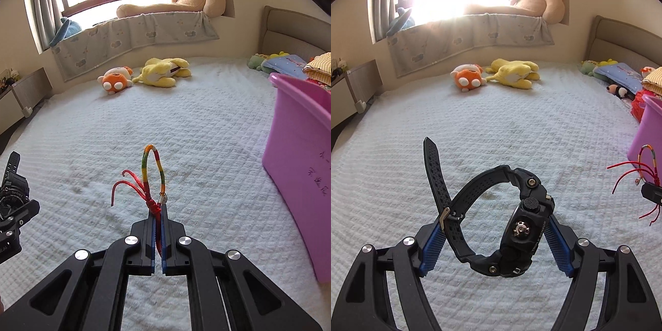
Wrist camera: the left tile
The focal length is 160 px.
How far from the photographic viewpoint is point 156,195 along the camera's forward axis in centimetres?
26.6

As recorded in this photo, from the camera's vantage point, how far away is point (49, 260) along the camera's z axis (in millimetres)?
186

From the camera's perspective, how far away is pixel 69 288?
39 mm

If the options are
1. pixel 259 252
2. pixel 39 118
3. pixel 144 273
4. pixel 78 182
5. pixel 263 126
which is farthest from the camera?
pixel 39 118

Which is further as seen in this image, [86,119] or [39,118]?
[39,118]

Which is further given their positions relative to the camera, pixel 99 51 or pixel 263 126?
pixel 99 51

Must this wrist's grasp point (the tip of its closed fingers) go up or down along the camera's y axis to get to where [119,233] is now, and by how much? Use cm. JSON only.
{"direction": "down", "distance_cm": 6.3}

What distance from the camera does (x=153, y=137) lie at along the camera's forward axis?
37.2 cm

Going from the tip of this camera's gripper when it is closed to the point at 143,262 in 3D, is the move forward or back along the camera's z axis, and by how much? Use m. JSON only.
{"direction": "back", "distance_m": 0.061}

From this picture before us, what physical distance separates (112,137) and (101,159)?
76 mm

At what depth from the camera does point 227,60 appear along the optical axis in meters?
0.889

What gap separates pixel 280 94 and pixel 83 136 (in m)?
0.481

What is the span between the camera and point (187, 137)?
0.362m

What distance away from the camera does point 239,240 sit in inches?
7.79

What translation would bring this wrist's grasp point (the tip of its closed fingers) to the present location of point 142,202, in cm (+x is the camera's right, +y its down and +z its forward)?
(-3.3, 1.9, 13.1)

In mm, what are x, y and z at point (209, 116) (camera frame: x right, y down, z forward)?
(124, -136, 411)

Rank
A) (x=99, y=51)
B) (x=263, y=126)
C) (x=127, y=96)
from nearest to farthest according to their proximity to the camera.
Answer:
1. (x=263, y=126)
2. (x=127, y=96)
3. (x=99, y=51)

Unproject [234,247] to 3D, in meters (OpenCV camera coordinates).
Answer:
(0.104, 0.118, 0.192)

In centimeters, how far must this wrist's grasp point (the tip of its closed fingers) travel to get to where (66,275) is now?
8.8

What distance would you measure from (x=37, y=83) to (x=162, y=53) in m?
0.859

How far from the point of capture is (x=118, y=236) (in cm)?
21.9

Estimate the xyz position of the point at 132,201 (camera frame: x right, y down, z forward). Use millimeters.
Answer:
(-57, 62, 260)

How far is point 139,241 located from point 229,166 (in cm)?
26.2

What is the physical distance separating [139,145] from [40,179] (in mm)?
290

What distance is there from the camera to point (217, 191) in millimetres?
259

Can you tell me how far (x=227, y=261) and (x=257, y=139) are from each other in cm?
36.3

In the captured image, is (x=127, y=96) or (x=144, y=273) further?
(x=127, y=96)
